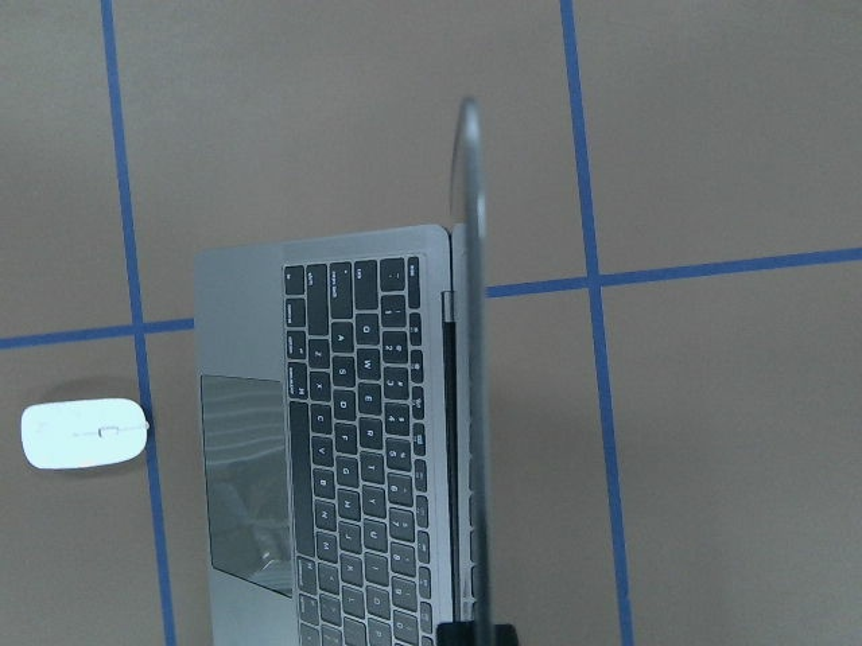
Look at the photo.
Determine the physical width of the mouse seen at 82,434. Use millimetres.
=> I'd say 59 millimetres.
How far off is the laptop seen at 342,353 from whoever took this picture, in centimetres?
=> The camera is 30.0 centimetres from the laptop seen at 342,353.
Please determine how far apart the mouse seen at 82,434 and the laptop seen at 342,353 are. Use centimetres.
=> 35.9 centimetres
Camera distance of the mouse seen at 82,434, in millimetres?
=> It's about 537 millimetres away.
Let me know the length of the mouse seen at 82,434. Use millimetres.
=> Roughly 110 millimetres at its longest.
